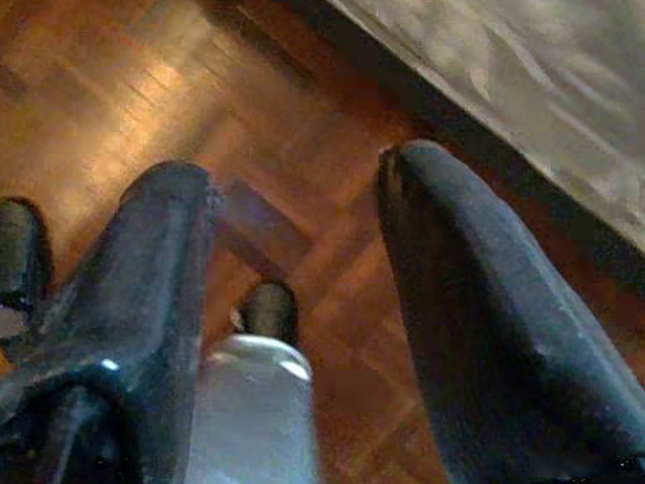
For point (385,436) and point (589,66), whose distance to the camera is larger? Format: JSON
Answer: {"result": "point (385,436)"}
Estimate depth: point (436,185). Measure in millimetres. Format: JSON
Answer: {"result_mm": 78}
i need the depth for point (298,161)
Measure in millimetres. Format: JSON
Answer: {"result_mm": 647}
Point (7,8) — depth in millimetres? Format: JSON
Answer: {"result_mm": 594}
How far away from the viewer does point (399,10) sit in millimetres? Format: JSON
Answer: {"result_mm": 388}
